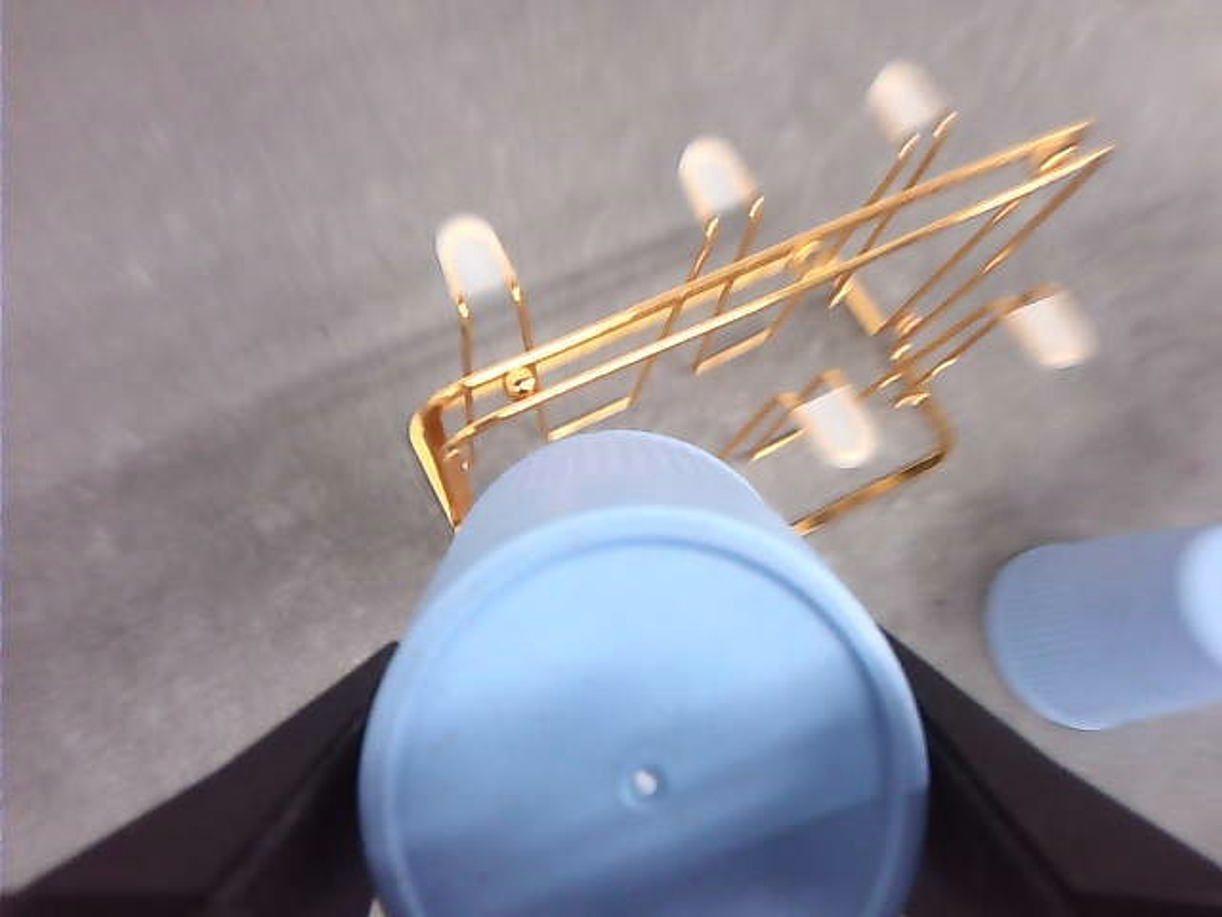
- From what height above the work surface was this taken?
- 37.8 cm.
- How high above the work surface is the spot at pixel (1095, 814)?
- 30.4 cm.
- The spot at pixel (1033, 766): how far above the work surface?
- 29.8 cm.
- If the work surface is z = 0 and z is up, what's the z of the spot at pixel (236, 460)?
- 0.0 cm.
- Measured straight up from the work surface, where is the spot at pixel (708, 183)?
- 14.1 cm.
